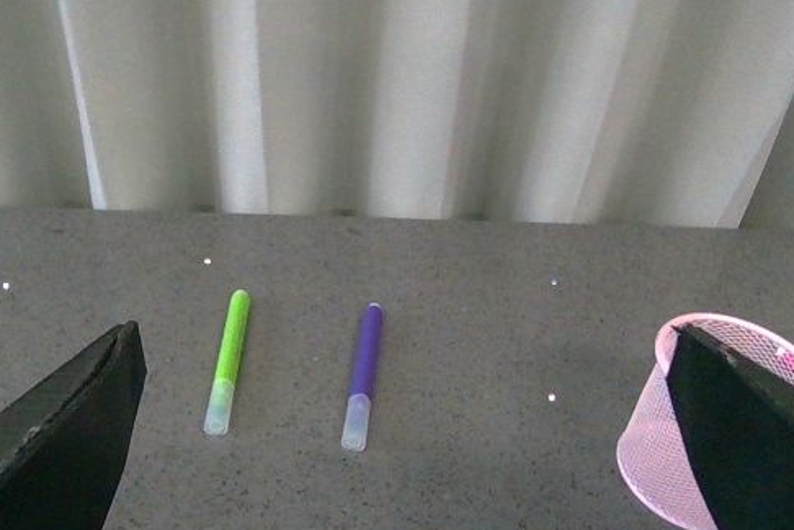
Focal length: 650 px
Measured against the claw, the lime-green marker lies left.
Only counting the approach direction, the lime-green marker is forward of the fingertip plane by 24.0cm.
